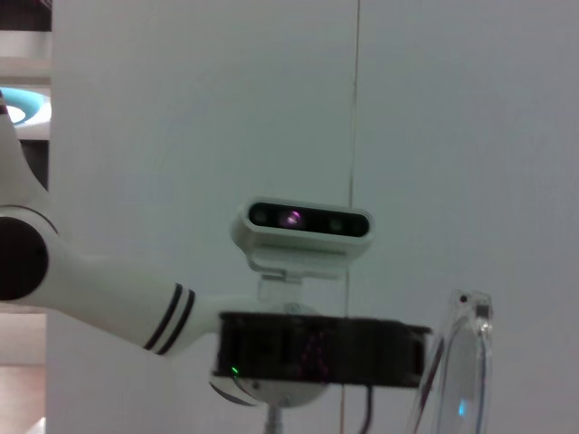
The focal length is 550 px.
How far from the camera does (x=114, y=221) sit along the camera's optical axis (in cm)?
73.2

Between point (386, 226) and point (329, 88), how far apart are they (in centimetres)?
19.6

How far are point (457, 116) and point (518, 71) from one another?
3.65 inches

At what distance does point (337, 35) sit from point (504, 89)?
0.730ft

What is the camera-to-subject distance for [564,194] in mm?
712

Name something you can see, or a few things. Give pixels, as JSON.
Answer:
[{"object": "glasses", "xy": [460, 370]}]

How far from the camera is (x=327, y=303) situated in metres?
0.733

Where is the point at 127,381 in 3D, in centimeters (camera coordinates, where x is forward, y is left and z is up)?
(74.7, 22.8, -22.1)

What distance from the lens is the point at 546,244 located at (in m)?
0.718

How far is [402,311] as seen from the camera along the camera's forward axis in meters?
0.736

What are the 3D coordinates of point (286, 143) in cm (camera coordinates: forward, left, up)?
(71.6, 1.2, 9.8)

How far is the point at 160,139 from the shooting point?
0.720m

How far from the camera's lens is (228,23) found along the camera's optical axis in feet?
2.306

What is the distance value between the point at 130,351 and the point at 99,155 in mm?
265

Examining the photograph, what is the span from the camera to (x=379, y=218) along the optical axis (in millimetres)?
725
